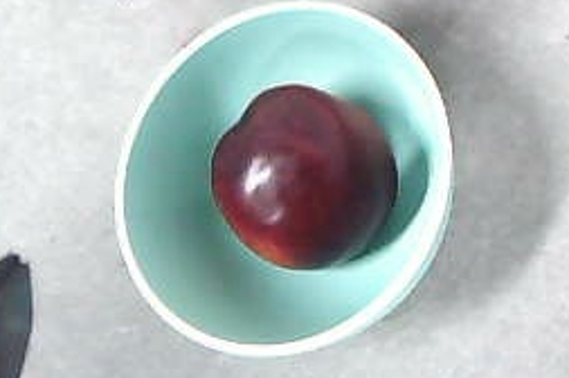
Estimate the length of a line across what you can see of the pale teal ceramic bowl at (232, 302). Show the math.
True span ≈ 12.1 cm
Opposite edges: (283, 3), (283, 354)
Span in the image = 354 − 3 = 351 px
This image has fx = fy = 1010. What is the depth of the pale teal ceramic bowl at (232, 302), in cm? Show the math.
Distance from the camera = focal length × true span / span in the image = 1010 × 12.1 / 351 = 34.8 cm
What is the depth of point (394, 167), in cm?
35.8
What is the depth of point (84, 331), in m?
0.40
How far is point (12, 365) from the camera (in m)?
0.12
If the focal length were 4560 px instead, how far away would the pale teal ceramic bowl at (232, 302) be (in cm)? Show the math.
Distance from the camera = focal length × true span / span in the image = 4560 × 12.1 / 351 = 157.2 cm
